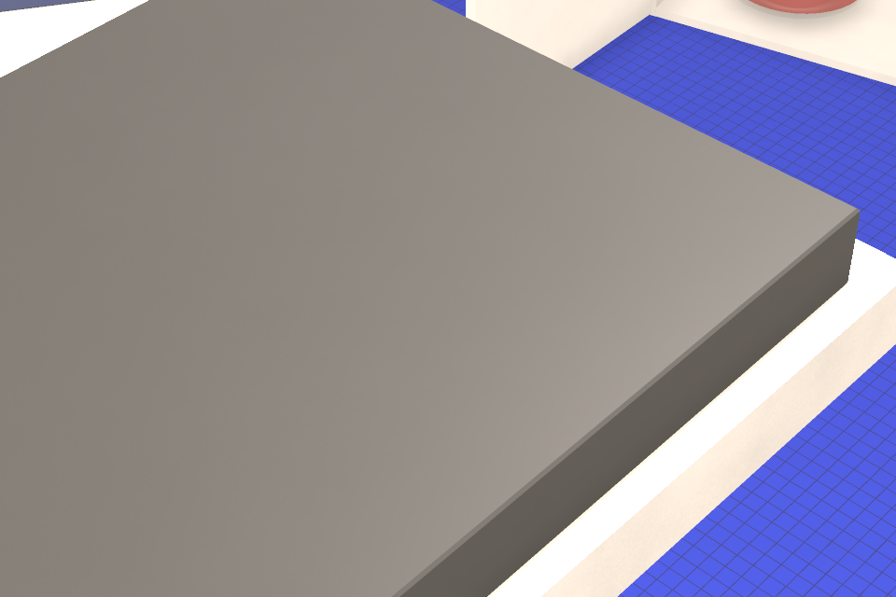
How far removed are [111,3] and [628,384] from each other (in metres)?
0.26

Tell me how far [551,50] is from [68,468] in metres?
1.75

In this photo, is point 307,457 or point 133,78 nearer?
point 307,457

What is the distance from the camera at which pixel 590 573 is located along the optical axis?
41.8 centimetres

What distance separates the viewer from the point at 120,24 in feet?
1.74

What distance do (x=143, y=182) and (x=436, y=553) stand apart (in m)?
0.15

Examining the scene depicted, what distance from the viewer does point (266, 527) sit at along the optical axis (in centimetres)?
38.3

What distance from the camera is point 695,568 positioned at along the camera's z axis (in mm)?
1584

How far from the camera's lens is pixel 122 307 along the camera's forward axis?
1.430 feet

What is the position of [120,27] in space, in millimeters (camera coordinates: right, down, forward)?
(-95, -79, 528)

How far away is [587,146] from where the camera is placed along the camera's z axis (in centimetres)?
48.2

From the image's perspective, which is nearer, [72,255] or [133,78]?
[72,255]

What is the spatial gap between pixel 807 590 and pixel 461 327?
1200mm

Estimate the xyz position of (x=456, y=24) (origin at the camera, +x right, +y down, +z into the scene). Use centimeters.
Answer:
(0.3, -8.0, 52.7)

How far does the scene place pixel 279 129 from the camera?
0.49 metres

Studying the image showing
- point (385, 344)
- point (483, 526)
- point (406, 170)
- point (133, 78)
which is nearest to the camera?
point (483, 526)

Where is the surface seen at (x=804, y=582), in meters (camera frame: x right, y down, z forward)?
(0.308, 0.246, 1.571)

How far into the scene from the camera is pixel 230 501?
0.39 metres

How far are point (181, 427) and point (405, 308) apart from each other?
0.06 m

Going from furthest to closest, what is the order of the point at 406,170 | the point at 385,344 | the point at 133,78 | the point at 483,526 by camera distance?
the point at 133,78, the point at 406,170, the point at 385,344, the point at 483,526

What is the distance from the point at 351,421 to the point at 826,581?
4.053 ft

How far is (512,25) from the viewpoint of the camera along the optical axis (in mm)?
2018
